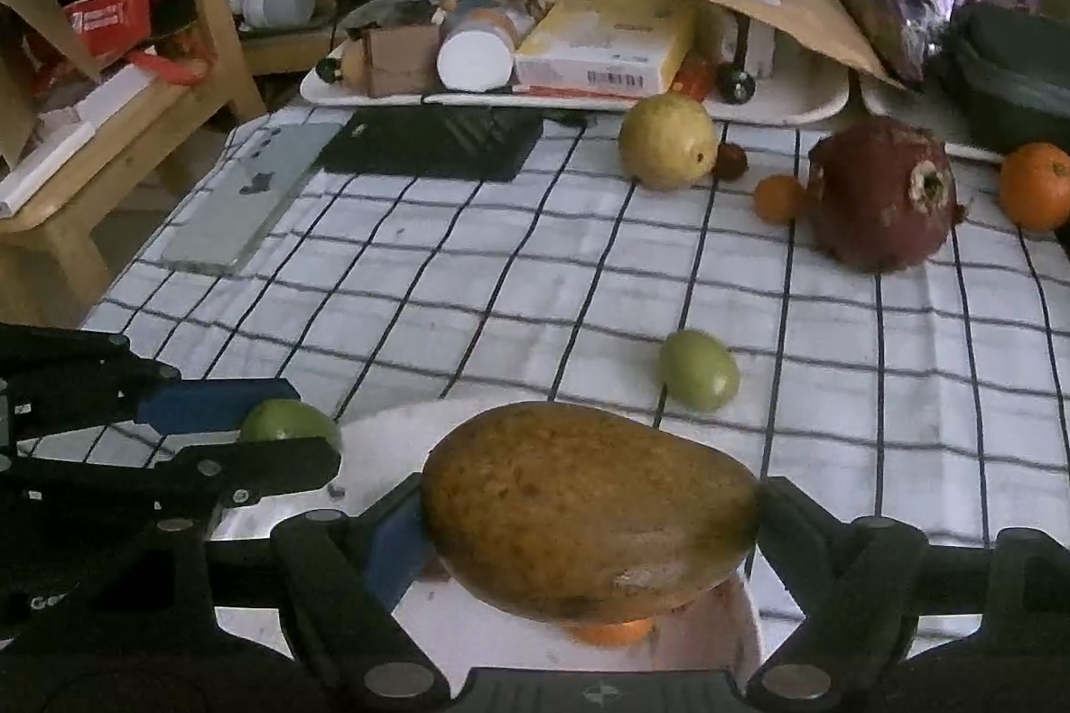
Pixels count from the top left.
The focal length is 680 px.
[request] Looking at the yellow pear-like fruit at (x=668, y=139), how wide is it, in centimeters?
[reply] 5.4 cm
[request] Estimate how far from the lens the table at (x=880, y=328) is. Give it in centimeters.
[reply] 29.3 cm
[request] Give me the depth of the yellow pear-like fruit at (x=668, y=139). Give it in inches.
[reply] 13.4 in
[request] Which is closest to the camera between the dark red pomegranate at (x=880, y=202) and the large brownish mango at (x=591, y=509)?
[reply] the large brownish mango
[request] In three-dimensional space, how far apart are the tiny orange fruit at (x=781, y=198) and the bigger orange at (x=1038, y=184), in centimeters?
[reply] 14.8 cm
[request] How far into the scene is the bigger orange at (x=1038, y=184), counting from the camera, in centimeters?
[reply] 30.7 cm
